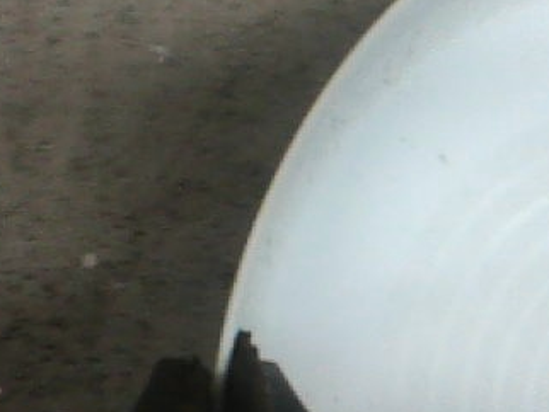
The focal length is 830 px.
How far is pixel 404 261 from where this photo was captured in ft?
0.57

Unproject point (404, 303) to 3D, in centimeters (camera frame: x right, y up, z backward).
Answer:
(2.7, -2.0, -17.3)

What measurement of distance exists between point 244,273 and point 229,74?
0.293ft

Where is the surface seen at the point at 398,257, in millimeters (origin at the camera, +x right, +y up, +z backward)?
(25, -11, -173)

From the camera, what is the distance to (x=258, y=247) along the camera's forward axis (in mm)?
161

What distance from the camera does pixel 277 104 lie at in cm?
23.7

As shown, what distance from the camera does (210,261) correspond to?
221mm

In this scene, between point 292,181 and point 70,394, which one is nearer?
point 292,181

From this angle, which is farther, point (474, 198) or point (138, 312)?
point (138, 312)

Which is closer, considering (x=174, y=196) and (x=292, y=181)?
(x=292, y=181)

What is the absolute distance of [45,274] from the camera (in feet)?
0.68

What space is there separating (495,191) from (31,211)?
4.42 inches

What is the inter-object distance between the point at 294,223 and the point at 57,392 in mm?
81

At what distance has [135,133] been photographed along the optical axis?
22.3 centimetres

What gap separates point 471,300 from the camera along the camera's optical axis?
0.582 feet

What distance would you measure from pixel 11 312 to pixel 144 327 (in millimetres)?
33

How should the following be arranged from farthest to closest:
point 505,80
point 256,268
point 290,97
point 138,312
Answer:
point 290,97, point 138,312, point 505,80, point 256,268

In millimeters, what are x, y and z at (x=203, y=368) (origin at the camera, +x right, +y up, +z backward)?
(-10, -23, -115)

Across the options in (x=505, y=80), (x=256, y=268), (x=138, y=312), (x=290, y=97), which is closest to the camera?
(x=256, y=268)

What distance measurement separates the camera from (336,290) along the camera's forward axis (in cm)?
16.7

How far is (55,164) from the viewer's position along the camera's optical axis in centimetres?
21.4

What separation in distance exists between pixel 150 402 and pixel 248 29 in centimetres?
15.5

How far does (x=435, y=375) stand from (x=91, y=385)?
85 mm
